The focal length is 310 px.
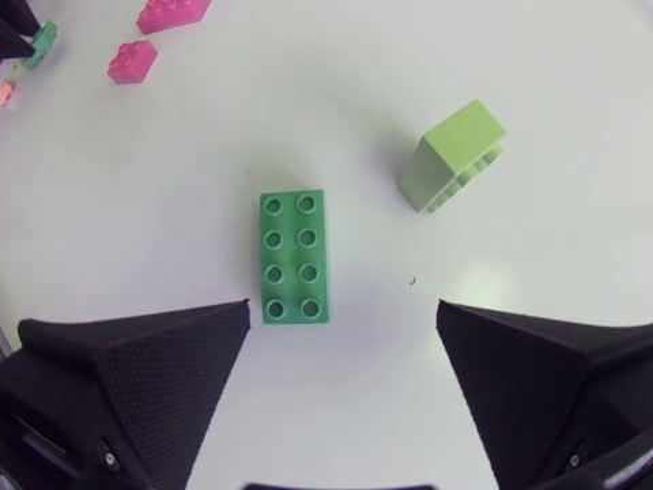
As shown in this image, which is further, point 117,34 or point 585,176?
point 117,34

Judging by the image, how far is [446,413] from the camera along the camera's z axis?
0.145 meters

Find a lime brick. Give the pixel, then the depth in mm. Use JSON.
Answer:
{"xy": [453, 157], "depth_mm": 99}

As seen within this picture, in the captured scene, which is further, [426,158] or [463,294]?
[463,294]

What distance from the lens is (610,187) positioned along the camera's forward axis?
0.495ft

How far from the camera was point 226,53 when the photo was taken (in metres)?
0.184

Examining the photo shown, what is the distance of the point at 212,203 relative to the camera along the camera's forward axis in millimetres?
170

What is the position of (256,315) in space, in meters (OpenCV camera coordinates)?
(-0.038, 0.038, 0.161)

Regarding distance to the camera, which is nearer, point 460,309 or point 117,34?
point 460,309

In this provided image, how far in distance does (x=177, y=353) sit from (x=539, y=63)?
279 mm

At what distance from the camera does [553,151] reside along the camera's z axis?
0.517ft

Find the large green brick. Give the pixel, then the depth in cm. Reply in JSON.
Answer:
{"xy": [293, 256], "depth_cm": 14.2}

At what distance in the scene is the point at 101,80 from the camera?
7.70 inches

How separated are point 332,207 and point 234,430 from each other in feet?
0.466

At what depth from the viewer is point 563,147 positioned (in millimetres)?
157

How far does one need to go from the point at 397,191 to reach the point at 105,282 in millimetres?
197

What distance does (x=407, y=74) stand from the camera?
17.1 centimetres

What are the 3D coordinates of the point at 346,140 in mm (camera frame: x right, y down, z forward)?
(11, -59, 168)

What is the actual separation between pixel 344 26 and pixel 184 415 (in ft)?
0.772
